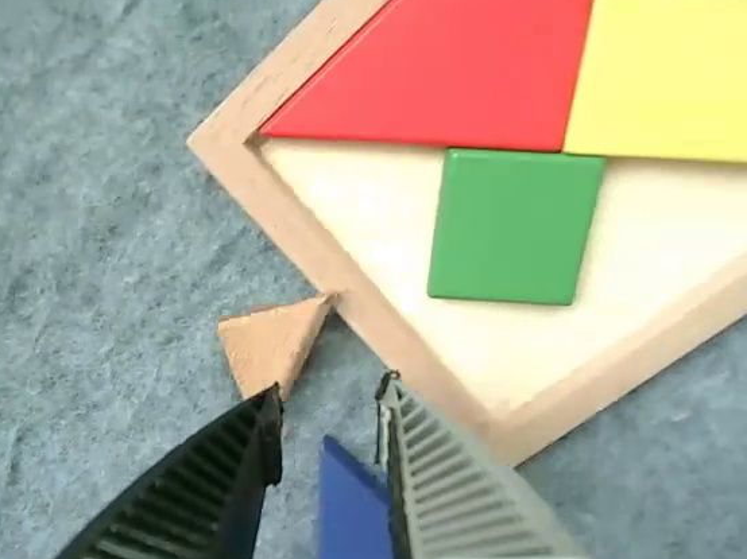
Sliding the green square away from the tan triangle at (269, 341)? Push it left or right, as the camera sees it? Answer in JSON.
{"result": "right"}
If a horizontal line swept up the image from its bottom edge, which would it touch first, the tan triangle at (269, 341) or the green square? Answer in JSON.
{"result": "the tan triangle"}
If a hook dragged the green square horizontally until it reached the nearer side edge of the picture, would it move left or right? Answer in JSON.
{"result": "right"}
